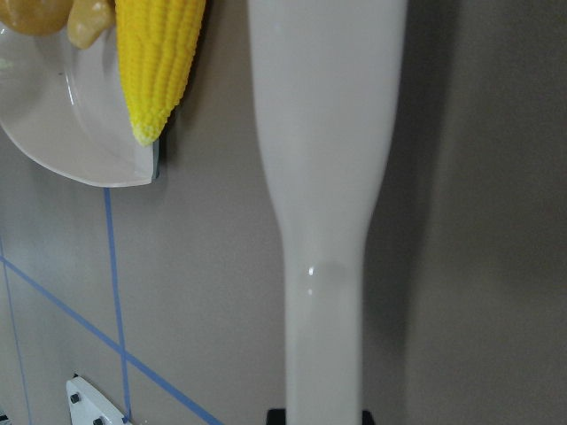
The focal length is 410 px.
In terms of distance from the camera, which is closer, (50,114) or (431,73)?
(431,73)

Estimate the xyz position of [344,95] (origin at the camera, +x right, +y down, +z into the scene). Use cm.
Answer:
(1.8, -3.6, 12.7)

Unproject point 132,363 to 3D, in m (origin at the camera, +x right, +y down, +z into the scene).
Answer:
(-0.147, 0.147, 0.396)

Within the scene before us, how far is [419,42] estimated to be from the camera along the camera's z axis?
162mm

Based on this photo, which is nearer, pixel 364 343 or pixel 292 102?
pixel 292 102

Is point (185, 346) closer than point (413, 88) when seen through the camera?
No

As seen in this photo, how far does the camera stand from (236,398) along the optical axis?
0.945ft

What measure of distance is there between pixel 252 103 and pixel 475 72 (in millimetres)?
119

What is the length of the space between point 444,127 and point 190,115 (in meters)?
0.168

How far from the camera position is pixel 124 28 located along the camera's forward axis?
22.3 centimetres

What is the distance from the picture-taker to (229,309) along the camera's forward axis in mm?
276

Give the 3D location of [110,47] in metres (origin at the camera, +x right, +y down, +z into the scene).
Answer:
(-0.130, -0.122, 0.304)

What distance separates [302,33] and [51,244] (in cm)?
47.5

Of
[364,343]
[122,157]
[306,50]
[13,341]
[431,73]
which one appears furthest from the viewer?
[13,341]

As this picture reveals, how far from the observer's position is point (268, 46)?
0.133 metres

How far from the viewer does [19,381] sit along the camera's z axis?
74.3 cm

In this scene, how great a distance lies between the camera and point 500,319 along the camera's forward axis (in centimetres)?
15.9

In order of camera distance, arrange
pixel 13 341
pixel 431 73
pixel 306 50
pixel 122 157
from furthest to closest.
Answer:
pixel 13 341 → pixel 122 157 → pixel 431 73 → pixel 306 50

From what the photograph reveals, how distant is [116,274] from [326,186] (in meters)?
0.315

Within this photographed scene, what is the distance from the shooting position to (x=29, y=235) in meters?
0.547

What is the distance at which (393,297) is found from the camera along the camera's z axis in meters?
0.189

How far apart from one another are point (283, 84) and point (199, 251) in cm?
18.1

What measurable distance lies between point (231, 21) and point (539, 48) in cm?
15.7
